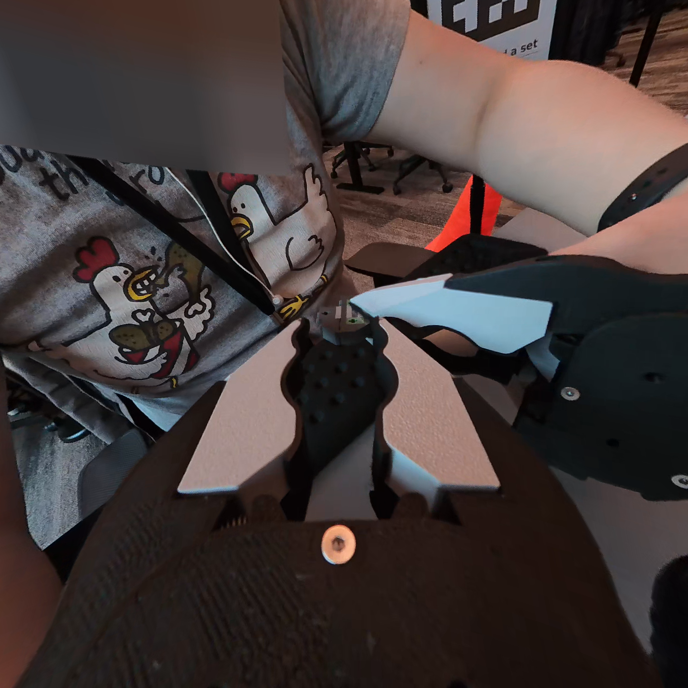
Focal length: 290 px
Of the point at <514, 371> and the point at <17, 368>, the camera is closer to the point at <514, 371>.
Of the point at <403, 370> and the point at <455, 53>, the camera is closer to the point at <403, 370>.
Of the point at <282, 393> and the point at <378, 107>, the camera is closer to the point at <282, 393>.
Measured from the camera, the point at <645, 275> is 8.6 centimeters away.
